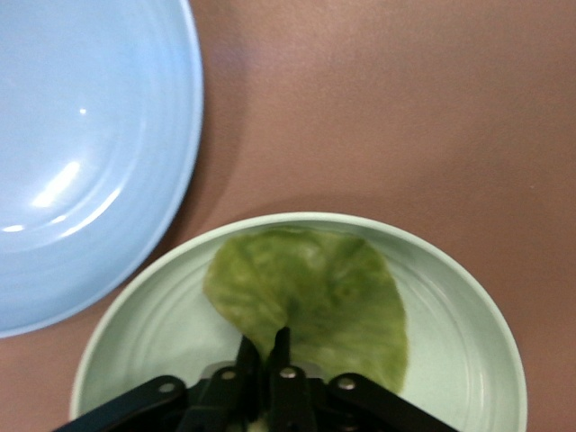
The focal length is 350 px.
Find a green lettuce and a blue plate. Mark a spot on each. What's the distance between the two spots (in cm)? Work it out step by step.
Green lettuce: pixel (322, 283), depth ≈ 15.2 cm
Blue plate: pixel (101, 76), depth ≈ 14.4 cm
Difference in the image plane ≈ 12.8 cm
Depth difference = 15.2 − 14.4 = 0.8 cm
Straight-line distance = √(difference in the image plane² + depth difference²) = √(12.8² + 0.8²) = 12.8 cm
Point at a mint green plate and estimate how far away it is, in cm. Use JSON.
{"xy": [160, 328], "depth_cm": 15.7}
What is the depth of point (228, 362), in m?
0.129
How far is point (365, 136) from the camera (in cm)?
15.7
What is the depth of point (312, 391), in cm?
11.3
